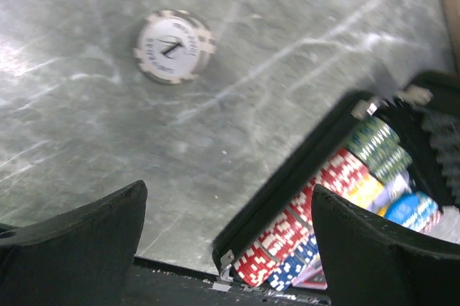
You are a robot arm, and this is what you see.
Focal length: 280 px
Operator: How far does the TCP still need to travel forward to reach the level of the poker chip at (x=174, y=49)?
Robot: About 6.7 centimeters, forward only.
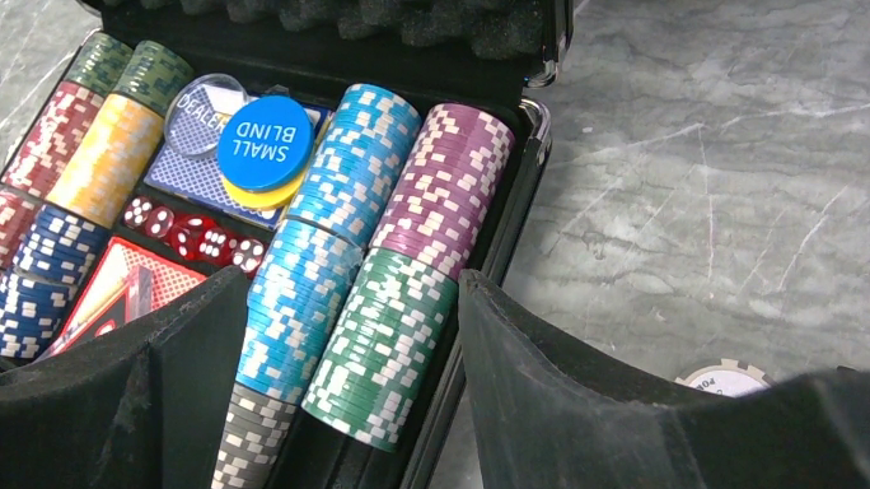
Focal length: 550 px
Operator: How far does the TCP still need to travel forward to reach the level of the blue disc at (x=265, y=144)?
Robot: About 11.2 centimeters, forward only.
